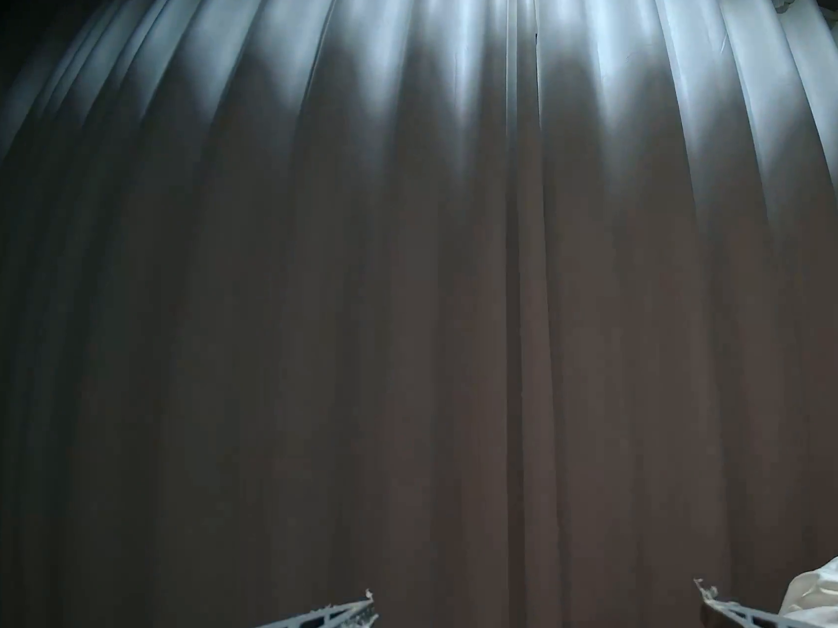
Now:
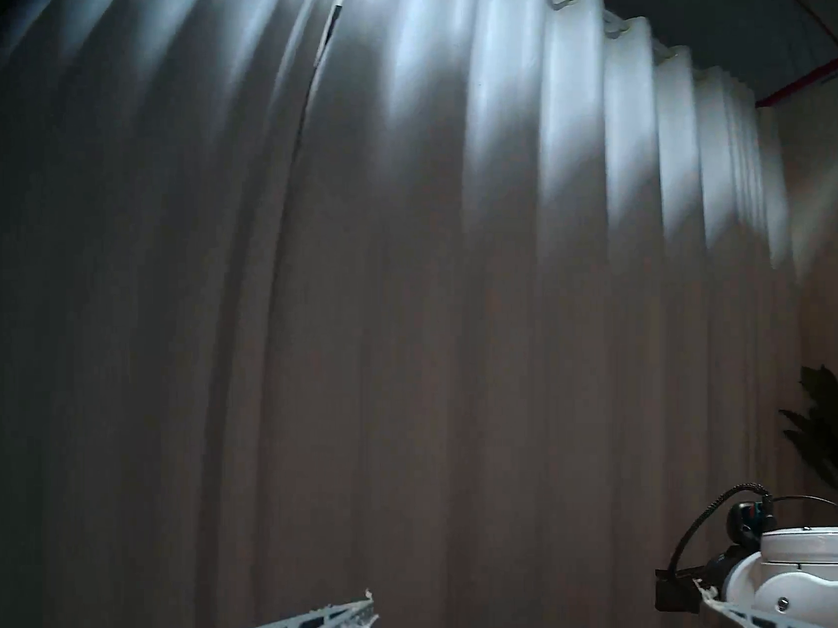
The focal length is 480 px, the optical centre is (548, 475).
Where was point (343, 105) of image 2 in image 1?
[570, 118]
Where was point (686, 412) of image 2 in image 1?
out of view
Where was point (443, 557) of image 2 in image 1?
[723, 524]
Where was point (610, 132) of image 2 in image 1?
[811, 97]
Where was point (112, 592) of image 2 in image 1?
[435, 564]
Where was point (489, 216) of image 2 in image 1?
[719, 193]
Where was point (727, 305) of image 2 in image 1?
out of view
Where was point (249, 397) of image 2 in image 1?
[541, 384]
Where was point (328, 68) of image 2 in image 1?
[548, 88]
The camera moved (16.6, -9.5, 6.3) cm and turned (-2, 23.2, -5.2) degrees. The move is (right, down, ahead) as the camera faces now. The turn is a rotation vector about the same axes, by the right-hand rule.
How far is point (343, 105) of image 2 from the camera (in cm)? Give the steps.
In image 1: (570, 118)
Lens distortion: too large to triangulate
Depth by eye ≈ 96.2 cm
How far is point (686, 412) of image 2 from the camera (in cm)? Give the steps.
In image 1: out of view, so can't triangulate
Depth by eye ≈ 148.8 cm
